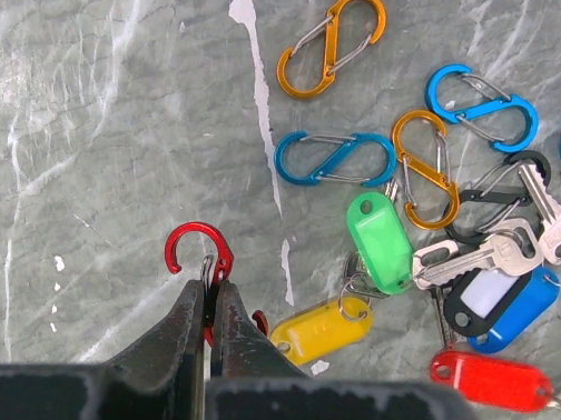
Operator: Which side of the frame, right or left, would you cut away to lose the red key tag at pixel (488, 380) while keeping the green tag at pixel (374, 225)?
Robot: right
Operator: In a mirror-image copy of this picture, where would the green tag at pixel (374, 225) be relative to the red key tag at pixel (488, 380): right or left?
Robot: right
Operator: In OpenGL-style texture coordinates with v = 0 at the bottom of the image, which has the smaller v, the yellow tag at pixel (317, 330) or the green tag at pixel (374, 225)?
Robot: the yellow tag
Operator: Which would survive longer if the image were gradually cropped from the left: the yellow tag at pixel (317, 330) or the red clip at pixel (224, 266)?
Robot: the yellow tag
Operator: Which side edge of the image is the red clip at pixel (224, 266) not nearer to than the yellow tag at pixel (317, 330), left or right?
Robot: right
